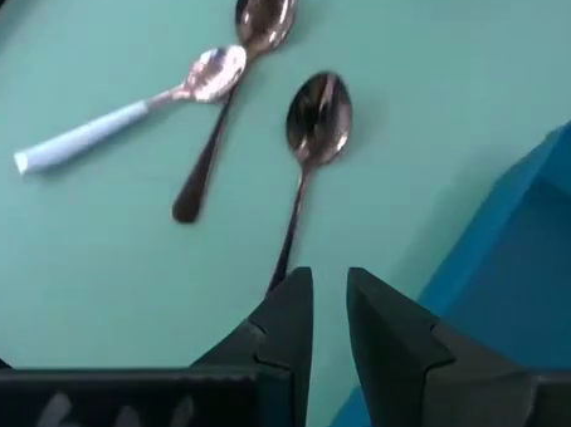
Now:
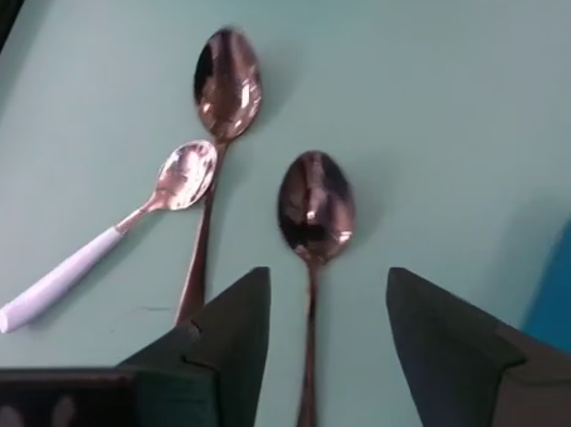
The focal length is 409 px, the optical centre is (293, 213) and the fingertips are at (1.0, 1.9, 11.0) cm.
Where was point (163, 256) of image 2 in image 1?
[179, 138]
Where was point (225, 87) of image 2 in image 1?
[269, 0]
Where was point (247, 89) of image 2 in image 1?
[286, 6]
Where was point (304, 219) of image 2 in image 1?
[311, 125]
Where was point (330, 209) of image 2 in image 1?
[333, 120]
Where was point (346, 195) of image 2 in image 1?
[349, 111]
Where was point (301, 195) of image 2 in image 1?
[311, 105]
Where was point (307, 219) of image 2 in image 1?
[313, 125]
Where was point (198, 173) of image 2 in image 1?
[226, 74]
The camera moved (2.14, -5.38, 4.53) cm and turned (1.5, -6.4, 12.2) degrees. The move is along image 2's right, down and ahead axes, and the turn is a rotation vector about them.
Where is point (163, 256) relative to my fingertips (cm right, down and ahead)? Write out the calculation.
In image 1: (179, 138)
Lens distortion: small
Corrected for the turn = (179, 138) rotated by (-1.5, 6.4, -12.2) degrees = (215, 171)
Shift in y = 171 − 256 = -85 px
Pixels from centre = 171 − 213 = -42 px
Depth = (focal length × move down − pixels from centre × move ahead) ÷ shift = (409 × (-5.38) − (-42) × 4.53) ÷ (-85) = (-2200.42 − (-190.26)) ÷ (-85) = -2010.16 ÷ (-85) = 23.6 cm
Right of the camera = (x − centre x) × depth ÷ focal length = (163 − 293) × 23.6 ÷ 409 = -7.5 cm
Down from the camera = (y − centre y) × depth ÷ focal length = (256 − 213) × 23.6 ÷ 409 = 2.5 cm
From the fingertips = (right, down, depth) − fingertips = (-7.5, 2.5, 23.6) − (1.0, 1.9, 11.0) = (-8.5, 0.6, 12.6) cm
Between the fingers? no
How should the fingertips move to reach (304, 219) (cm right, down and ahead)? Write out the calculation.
In image 1: (311, 125)
Lens distortion: small
Corrected for the turn = (311, 125) rotated by (-1.5, 6.4, -12.2) degrees = (339, 129)
Shift in y = 129 − 219 = -90 px
Pixels from centre = 129 − 213 = -84 px
Depth = (focal length × move down − pixels from centre × move ahead) ÷ shift = (409 × (-5.38) − (-84) × 4.53) ÷ (-90) = (-2200.42 − (-380.52)) ÷ (-90) = -1819.9 ÷ (-90) = 20.2 cm
Right of the camera = (x − centre x) × depth ÷ focal length = (304 − 293) × 20.2 ÷ 409 = 0.5 cm
Down from the camera = (y − centre y) × depth ÷ focal length = (219 − 213) × 20.2 ÷ 409 = 0.3 cm
From the fingertips = (right, down, depth) − fingertips = (0.5, 0.3, 20.2) − (1.0, 1.9, 11.0) = (-0.5, -1.6, 9.2) cm
Between the fingers? no
